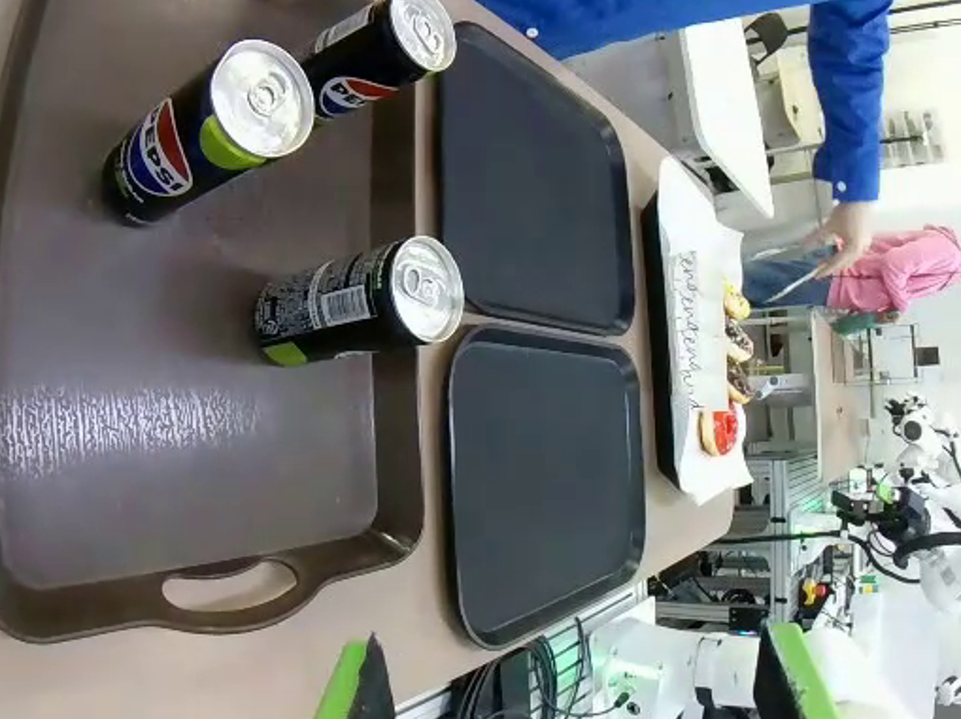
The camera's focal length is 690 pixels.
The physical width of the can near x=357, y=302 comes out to 47mm.
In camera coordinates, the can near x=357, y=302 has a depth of 306mm.
